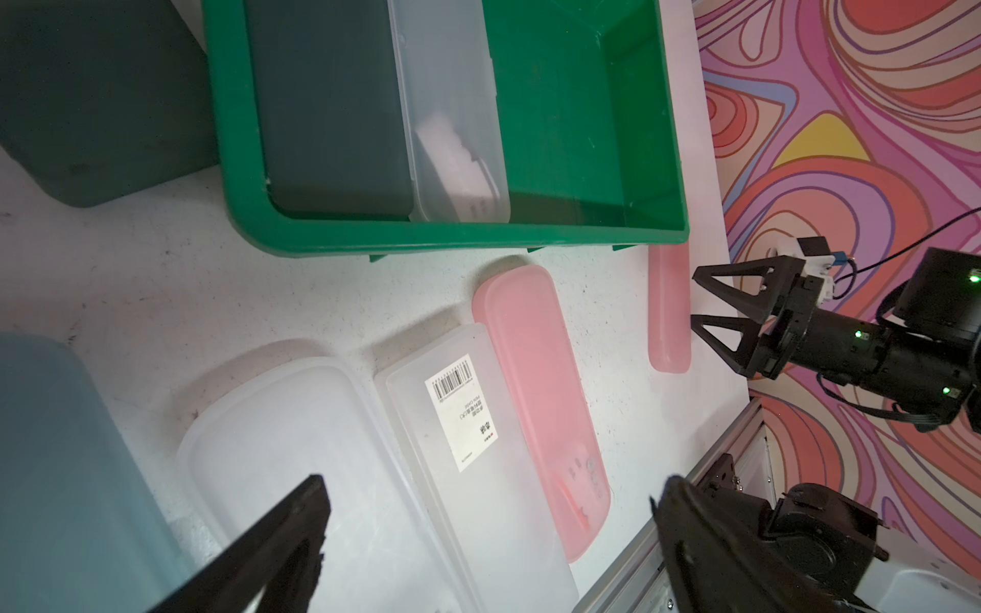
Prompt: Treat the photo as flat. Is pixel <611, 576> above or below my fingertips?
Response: Below.

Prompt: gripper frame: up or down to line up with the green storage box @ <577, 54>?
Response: Up.

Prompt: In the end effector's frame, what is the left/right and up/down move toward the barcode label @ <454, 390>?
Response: Left 2 centimetres / down 4 centimetres.

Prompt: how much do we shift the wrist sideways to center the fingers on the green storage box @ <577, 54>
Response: Right 9 centimetres.

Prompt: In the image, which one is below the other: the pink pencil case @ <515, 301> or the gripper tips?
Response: The gripper tips.

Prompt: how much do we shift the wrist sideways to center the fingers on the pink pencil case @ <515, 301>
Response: Right 2 centimetres.

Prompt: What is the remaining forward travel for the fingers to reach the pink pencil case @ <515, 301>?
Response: 16 centimetres.

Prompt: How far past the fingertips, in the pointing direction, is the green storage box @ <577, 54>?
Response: 35 centimetres.

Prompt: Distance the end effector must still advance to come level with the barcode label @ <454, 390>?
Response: 9 centimetres.

